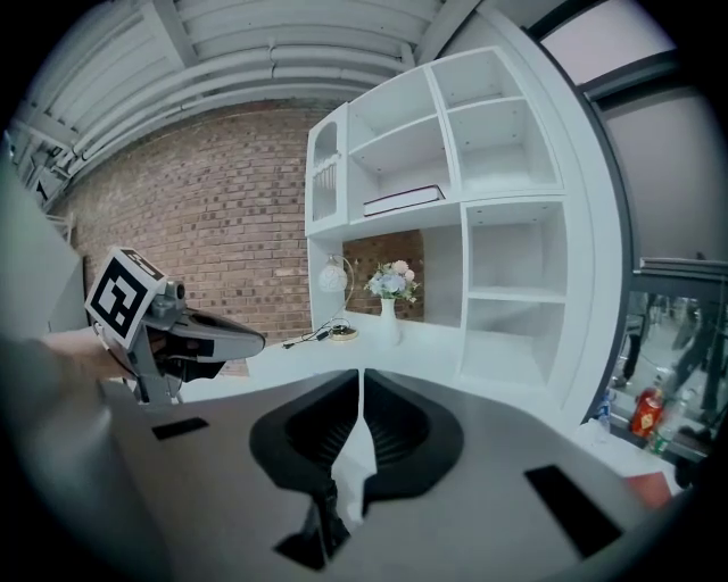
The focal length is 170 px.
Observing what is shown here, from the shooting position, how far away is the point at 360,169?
67.6 cm

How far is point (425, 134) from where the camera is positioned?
1.561 ft

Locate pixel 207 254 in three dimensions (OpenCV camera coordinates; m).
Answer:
(-1.039, -0.229, 0.886)

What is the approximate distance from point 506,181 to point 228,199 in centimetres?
150.2

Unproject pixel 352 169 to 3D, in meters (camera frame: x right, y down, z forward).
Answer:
(-0.056, -0.501, 0.639)

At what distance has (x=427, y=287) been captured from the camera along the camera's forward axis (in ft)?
4.07

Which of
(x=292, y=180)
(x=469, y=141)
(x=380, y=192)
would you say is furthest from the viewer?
(x=292, y=180)

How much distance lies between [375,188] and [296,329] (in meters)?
0.97

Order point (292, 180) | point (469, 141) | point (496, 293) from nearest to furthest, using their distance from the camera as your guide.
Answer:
point (496, 293) < point (469, 141) < point (292, 180)

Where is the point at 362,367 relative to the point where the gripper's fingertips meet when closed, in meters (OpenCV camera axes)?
(-0.003, 0.209, 0.434)

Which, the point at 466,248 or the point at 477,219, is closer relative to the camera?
the point at 466,248

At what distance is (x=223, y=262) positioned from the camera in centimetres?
92.4

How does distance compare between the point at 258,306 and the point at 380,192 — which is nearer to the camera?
the point at 380,192

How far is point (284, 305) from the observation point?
1.05 m

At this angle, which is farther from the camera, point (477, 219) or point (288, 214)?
point (288, 214)

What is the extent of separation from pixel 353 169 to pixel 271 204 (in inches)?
25.42

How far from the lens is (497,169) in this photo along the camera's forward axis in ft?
1.55

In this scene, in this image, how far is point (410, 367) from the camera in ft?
1.72

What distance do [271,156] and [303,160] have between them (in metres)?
0.23

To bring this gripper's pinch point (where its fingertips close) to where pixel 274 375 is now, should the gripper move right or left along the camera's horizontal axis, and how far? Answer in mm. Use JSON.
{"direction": "left", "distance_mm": 284}

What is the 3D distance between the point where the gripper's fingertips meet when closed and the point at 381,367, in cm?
47.9

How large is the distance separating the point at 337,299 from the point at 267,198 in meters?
0.81

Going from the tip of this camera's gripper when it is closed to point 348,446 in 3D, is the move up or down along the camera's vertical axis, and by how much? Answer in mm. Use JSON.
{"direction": "down", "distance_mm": 238}

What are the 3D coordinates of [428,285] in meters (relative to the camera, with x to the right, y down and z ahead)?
(0.467, -0.022, 1.233)

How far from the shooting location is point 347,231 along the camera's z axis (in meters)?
0.76

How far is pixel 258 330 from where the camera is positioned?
3.360 ft

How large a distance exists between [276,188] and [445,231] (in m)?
1.14
